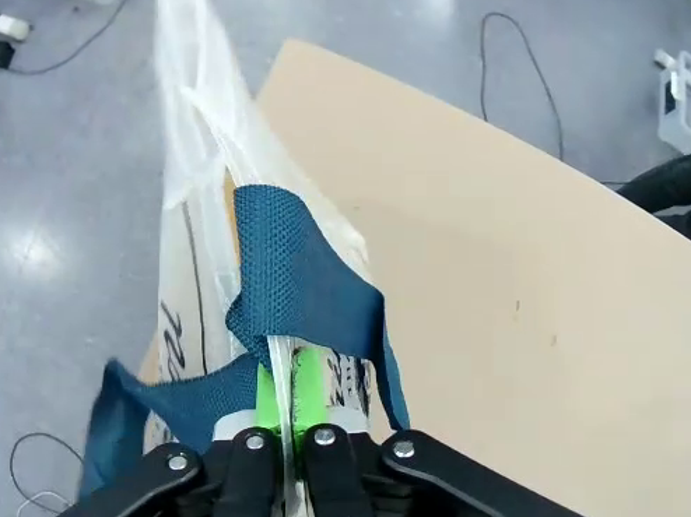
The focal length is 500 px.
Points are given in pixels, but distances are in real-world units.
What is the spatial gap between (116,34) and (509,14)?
1.356 meters

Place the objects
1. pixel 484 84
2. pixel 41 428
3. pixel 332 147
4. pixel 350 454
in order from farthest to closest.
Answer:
pixel 484 84
pixel 41 428
pixel 332 147
pixel 350 454

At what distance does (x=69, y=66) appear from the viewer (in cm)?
137.5

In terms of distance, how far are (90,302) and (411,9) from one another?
1376 mm

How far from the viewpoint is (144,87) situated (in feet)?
4.607

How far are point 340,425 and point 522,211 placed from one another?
1.478 feet

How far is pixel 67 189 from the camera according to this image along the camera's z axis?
1328mm

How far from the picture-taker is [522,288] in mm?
503

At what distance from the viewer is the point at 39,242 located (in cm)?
129.4

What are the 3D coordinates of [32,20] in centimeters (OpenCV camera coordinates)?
(-106.4, -83.0, 137.2)

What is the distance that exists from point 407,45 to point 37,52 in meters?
1.230

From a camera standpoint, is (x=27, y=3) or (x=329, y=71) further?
(x=27, y=3)

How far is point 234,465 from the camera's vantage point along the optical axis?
9.7 cm

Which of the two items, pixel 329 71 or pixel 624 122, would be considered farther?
pixel 624 122

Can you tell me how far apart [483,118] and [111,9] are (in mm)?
1278

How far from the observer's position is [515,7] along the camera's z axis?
1.631 metres

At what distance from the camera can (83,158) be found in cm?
134.6

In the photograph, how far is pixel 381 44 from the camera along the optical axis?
4.980 ft

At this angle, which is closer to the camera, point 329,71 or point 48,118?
point 329,71

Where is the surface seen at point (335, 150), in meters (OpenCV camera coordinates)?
(-0.010, -0.106, 0.486)

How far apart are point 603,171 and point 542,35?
53.9 cm

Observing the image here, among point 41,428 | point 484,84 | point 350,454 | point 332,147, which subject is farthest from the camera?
point 484,84

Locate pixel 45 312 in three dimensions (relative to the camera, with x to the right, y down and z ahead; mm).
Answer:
(-859, 152, 1269)
